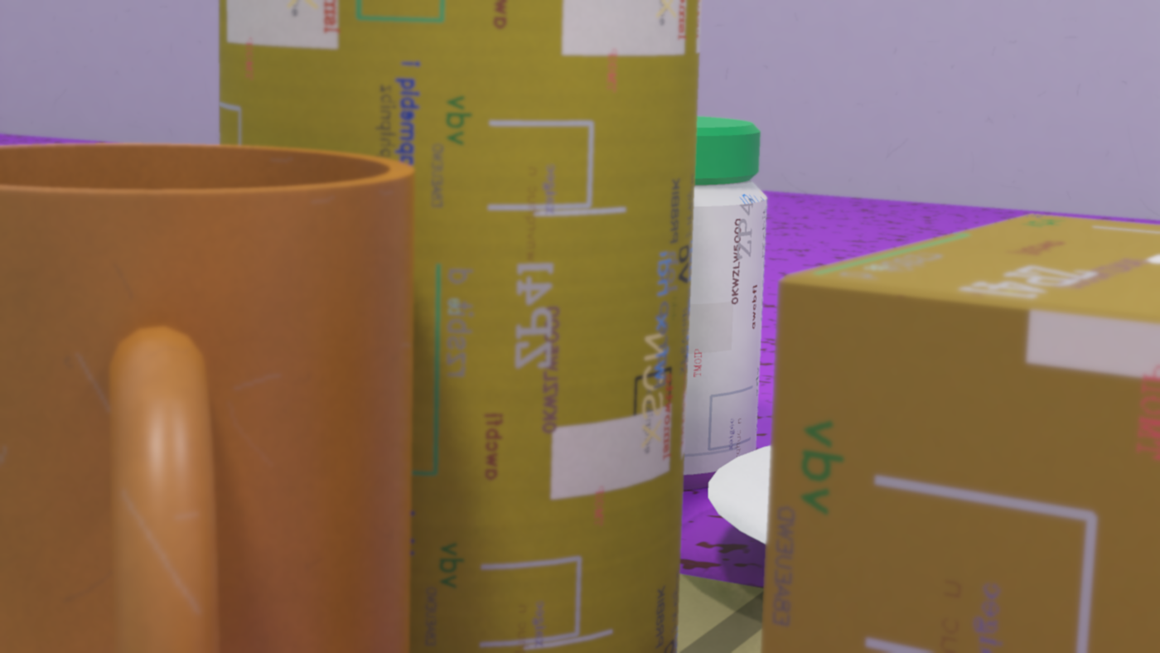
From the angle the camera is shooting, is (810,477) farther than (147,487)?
Yes

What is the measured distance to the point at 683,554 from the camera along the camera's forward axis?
44.7 centimetres

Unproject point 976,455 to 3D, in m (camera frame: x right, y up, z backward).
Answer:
(0.045, -0.015, -0.214)

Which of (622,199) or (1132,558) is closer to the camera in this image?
(1132,558)

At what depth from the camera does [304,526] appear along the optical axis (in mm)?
220

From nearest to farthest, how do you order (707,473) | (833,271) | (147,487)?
(147,487) < (833,271) < (707,473)

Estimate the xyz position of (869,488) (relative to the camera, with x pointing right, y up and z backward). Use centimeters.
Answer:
(3.4, -1.9, -22.1)

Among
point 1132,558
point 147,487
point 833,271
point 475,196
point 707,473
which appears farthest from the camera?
point 707,473

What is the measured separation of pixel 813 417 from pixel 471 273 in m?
0.065

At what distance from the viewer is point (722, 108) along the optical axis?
131.9cm

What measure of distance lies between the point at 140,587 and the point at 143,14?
142.0 cm

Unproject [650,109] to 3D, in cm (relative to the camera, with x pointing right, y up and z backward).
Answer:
(1.1, 3.2, -27.9)

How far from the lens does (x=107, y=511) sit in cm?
21.0

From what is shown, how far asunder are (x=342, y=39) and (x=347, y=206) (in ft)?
0.177

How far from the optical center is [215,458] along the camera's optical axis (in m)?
0.212

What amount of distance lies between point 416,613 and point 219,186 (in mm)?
69

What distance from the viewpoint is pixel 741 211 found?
49.4 cm

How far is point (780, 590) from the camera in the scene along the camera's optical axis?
23.0 cm

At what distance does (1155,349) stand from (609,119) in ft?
0.318

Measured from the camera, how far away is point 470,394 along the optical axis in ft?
0.891

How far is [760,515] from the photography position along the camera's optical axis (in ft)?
1.399

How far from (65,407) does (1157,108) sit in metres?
1.076

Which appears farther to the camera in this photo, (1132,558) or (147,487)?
(1132,558)
